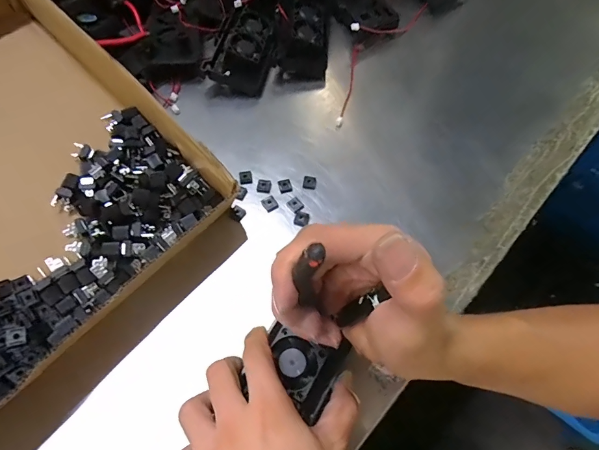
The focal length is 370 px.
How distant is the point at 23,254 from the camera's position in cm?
53.7

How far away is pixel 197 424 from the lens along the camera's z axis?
0.777 ft

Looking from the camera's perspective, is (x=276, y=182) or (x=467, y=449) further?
(x=467, y=449)

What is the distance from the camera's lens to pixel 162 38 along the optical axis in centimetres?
45.4

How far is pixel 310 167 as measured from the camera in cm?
39.8

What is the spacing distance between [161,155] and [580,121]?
479 mm

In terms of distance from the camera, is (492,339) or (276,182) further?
(276,182)

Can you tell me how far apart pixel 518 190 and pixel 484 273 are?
0.347 ft

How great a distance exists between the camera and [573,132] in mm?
439

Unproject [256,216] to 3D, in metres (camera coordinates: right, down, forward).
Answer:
(-0.043, -0.008, 0.374)

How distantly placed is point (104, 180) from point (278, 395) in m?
0.24

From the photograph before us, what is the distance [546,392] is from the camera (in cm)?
26.8

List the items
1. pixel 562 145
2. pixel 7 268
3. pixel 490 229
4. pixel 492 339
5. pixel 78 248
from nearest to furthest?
1. pixel 492 339
2. pixel 78 248
3. pixel 490 229
4. pixel 562 145
5. pixel 7 268

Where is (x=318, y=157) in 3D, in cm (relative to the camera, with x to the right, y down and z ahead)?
(2.0, -7.4, 40.8)

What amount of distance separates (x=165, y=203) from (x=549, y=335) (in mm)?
318

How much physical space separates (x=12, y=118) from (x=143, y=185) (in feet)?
1.29

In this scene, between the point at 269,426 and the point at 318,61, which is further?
the point at 318,61

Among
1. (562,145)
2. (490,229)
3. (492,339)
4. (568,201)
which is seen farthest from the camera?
(568,201)

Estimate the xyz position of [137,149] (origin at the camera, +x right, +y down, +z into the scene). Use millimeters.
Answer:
(-152, -71, 349)

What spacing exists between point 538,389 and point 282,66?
404 mm

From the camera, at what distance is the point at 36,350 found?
0.944ft

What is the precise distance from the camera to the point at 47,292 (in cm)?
30.2

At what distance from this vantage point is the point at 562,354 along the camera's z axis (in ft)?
0.85
